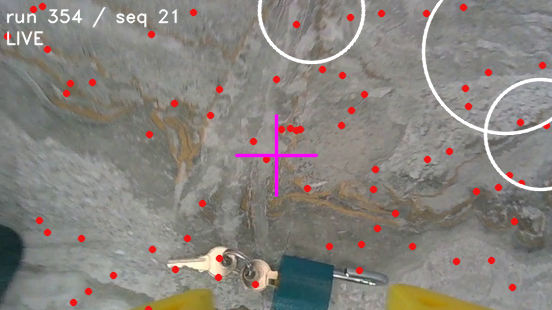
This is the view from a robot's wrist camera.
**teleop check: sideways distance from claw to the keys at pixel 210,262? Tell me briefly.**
Close to 0.040 meters to the left.

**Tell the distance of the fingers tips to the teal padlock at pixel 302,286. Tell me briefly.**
roughly 0.067 meters

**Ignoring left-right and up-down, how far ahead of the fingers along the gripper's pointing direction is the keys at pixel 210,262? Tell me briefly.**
Close to 0.057 meters.

